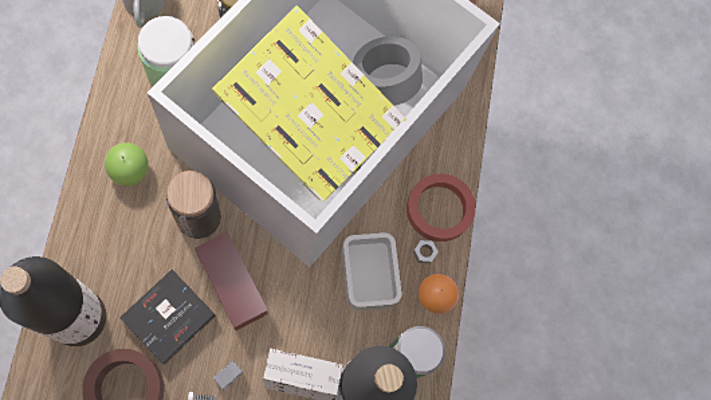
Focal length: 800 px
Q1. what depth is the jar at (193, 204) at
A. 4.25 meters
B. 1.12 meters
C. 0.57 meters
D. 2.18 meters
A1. B.

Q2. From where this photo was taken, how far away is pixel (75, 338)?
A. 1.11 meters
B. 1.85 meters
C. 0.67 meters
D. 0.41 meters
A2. A.

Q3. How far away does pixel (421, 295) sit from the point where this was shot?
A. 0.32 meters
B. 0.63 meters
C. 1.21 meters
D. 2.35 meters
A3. C.

